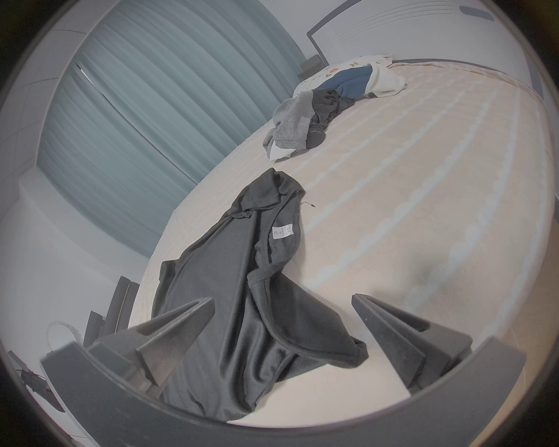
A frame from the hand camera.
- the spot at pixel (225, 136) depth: 51.5in
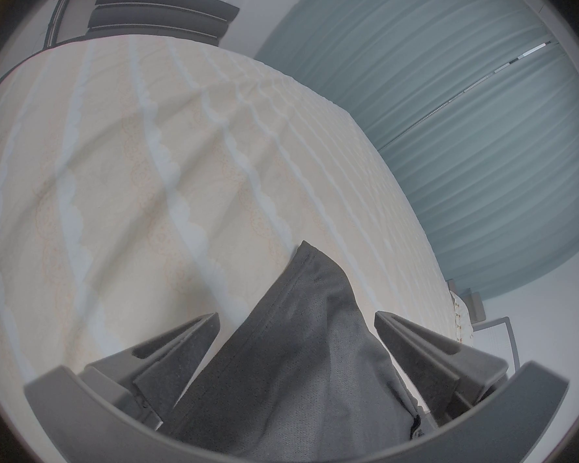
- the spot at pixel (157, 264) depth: 3.3in
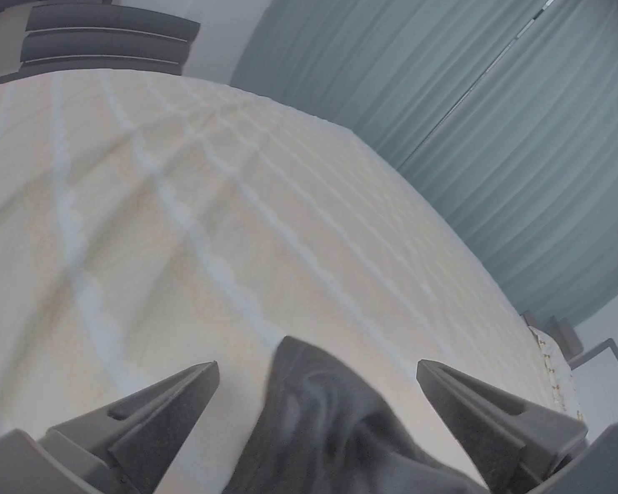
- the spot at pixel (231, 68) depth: 60.8in
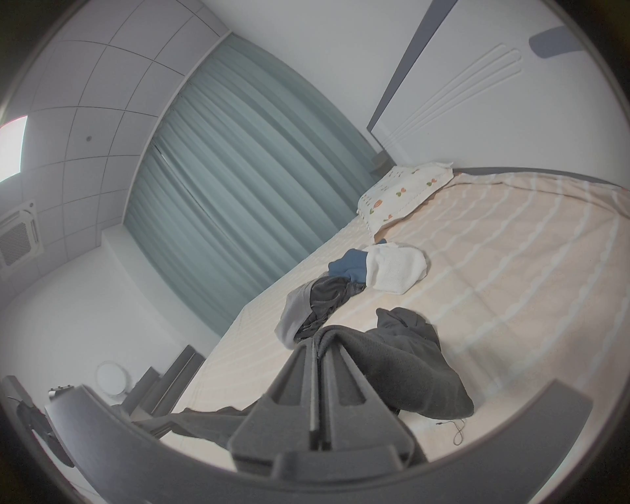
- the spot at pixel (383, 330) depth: 10.4in
